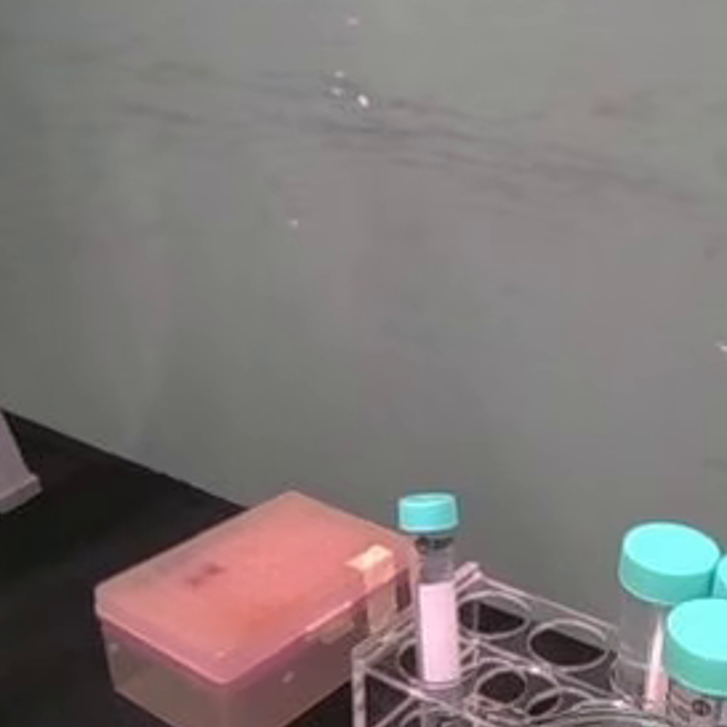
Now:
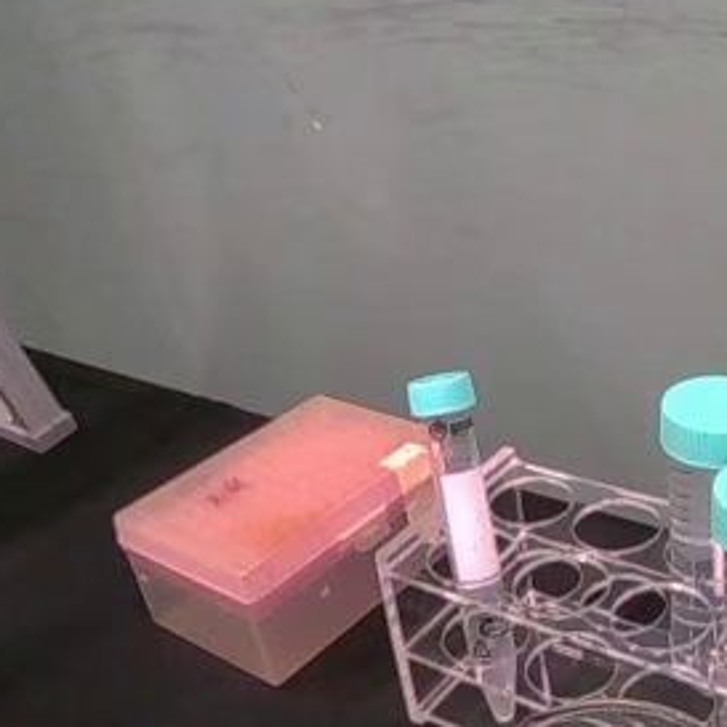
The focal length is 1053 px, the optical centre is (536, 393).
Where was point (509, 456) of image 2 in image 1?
[473, 571]
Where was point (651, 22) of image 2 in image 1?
[621, 180]
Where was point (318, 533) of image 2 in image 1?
[289, 623]
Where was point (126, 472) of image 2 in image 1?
[87, 540]
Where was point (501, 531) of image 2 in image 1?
[463, 638]
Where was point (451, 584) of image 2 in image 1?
[417, 683]
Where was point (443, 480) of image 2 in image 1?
[419, 588]
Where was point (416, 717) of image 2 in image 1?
out of view
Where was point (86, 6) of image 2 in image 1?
[82, 82]
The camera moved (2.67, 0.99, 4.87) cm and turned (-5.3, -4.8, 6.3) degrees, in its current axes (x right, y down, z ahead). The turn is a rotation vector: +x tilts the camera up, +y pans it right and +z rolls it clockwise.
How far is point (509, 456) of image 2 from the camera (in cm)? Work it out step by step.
Match in image 1: (473, 571)
Lens distortion: small
With the camera's turn undone = (473, 571) rotated by (5.3, 4.8, -6.3) degrees = (576, 473)
Parallax in x = 576 - 509 = 67 px
Pixels from centre = 576 - 536 = 40 px
Depth = (focal length · move right - pixels from centre · move ahead) / parallax = (1053 · 2.67 - 40 · 4.87) / 67 = (2811.51 - 194.8) / 67 = 2616.71 / 67 = 39.1 cm
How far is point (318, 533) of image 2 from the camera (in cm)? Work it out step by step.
Match in image 1: (289, 623)
Lens distortion: small
With the camera's turn undone = (289, 623) rotated by (5.3, 4.8, -6.3) degrees = (404, 540)
Parallax in x = 404 - 318 = 86 px
Pixels from centre = 404 - 536 = -132 px
Depth = (focal length · move right - pixels from centre · move ahead) / parallax = (1053 · 2.67 - (-132) · 4.87) / 86 = (2811.51 - (-642.84)) / 86 = 3454.35 / 86 = 40.2 cm
